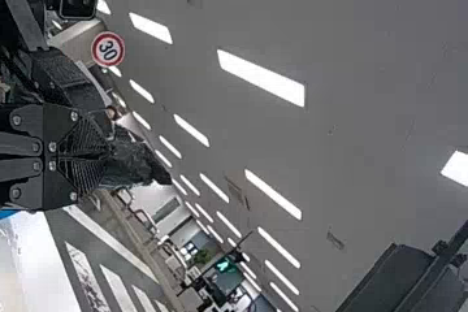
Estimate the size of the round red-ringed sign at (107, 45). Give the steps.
Physical size ≈ 45.2 cm
Opposite edges: (107, 31), (107, 66)
Size in pixels = 66 - 31 = 35 px
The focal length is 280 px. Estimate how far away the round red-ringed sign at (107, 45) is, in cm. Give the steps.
Depth = focal length × physical size / size in pixels = 280 × 45.2 / 35 = 361.6 cm
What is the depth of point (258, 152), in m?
4.280
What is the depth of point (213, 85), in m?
4.040
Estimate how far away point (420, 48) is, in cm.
165.0
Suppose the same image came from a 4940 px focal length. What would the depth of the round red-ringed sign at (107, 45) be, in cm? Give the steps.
Depth = focal length × physical size / size in pixels = 4940 × 45.2 / 35 = 6379.7 cm
